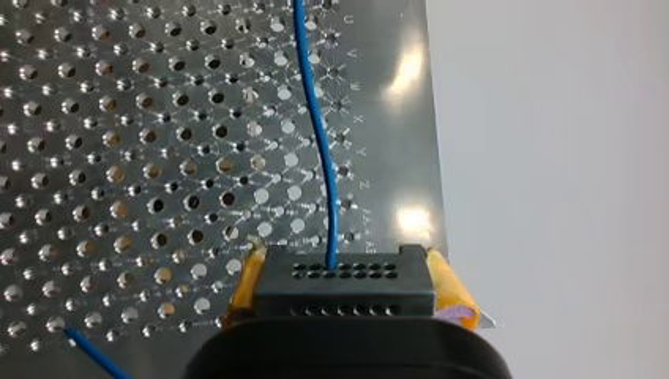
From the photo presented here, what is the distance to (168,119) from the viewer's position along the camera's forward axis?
10.85 inches

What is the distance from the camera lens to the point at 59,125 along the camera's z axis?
26.8 cm

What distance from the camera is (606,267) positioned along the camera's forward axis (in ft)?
1.042

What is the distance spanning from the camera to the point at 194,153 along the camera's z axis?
0.910 ft

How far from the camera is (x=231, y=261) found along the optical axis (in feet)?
0.918

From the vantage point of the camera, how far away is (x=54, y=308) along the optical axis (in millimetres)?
267

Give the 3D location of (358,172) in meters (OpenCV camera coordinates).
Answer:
(0.014, -0.018, 0.290)

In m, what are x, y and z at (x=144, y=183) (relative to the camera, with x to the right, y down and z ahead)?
(-0.111, -0.011, 0.274)

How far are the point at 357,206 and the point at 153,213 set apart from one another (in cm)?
11.9

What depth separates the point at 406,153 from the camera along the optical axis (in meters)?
0.294

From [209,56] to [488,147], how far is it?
181 millimetres

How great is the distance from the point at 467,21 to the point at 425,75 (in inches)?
1.82

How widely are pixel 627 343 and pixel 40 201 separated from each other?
37.7cm

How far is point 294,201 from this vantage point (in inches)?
11.21

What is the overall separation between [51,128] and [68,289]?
0.091m

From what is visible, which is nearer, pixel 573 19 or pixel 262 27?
pixel 262 27

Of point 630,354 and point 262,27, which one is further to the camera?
point 630,354

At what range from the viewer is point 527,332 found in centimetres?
31.2

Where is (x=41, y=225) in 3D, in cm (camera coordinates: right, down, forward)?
(-16.4, 1.2, 26.6)

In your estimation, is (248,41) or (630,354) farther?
(630,354)

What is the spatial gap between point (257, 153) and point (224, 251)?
61mm
